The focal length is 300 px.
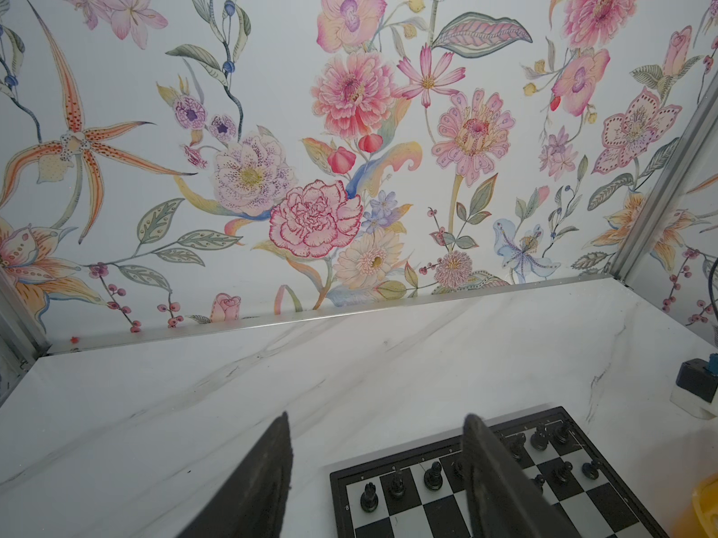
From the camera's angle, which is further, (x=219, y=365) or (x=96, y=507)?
(x=219, y=365)

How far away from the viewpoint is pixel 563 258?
70.2 centimetres

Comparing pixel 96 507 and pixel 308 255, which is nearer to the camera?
pixel 96 507

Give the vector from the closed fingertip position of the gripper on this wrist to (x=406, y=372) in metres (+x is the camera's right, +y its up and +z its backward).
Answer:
(0.069, -0.099, -0.370)

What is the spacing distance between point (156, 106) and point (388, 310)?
44.8cm

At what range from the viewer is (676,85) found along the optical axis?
20.46 inches

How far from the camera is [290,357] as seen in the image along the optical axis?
0.484 meters

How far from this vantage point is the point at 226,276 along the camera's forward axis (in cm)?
53.0

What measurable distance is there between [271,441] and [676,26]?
801mm

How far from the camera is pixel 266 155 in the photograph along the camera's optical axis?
1.481 feet

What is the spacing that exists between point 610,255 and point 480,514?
0.885 meters

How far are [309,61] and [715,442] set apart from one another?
726mm

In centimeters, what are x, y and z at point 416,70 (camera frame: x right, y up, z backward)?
(8.5, 27.5, -43.6)

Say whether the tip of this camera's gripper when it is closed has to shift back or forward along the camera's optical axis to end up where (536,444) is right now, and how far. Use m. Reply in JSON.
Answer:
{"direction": "forward", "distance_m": 0.258}

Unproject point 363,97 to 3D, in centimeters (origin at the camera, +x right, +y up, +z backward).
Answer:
(0.8, 23.7, -44.0)

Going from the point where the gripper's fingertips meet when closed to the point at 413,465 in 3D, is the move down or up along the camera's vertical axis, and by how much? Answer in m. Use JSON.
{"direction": "down", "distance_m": 0.157}

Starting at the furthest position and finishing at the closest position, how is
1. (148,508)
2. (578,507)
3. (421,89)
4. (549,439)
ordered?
(421,89) > (549,439) > (148,508) > (578,507)

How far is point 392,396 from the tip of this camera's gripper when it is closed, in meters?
0.361

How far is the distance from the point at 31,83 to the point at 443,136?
20.74 inches

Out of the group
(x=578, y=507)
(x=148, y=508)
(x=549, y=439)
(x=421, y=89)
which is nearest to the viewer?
(x=578, y=507)

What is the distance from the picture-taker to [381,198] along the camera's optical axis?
0.529 meters

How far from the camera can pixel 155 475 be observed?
351 mm

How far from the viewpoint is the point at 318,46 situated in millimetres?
397

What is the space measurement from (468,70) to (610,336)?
509mm

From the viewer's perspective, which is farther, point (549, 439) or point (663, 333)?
point (663, 333)

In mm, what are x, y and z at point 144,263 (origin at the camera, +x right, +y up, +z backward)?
(-330, 9, -489)

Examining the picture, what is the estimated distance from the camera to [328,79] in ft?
1.374
